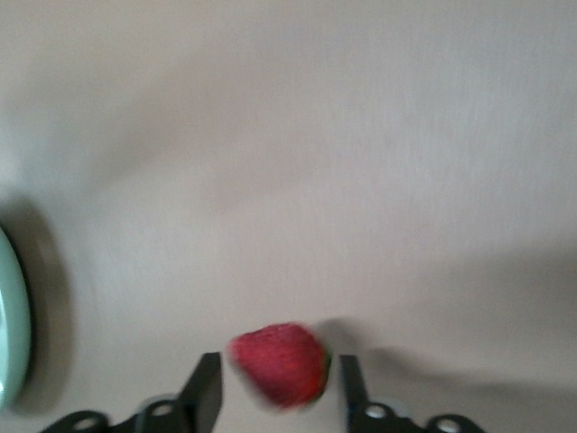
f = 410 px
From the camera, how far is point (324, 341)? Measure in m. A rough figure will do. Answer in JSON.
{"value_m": 0.19}
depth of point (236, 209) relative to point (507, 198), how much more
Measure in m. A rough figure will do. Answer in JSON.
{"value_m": 0.07}
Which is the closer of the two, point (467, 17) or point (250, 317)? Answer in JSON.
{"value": "point (467, 17)"}
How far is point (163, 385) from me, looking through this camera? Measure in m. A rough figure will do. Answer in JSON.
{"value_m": 0.26}
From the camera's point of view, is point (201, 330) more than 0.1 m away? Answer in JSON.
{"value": true}
